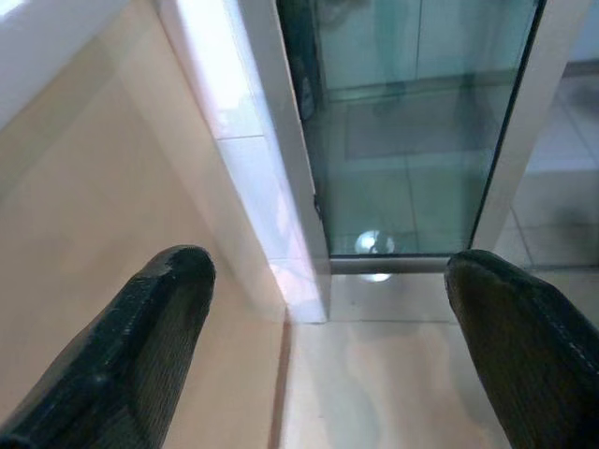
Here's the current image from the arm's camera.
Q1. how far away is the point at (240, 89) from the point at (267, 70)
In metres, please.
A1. 0.04 m

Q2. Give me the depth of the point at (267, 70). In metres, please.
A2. 0.47 m

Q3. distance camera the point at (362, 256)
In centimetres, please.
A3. 101 cm

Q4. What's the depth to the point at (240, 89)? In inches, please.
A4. 18 in

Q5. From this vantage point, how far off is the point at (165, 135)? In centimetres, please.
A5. 38 cm

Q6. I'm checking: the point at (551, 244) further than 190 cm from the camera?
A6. No

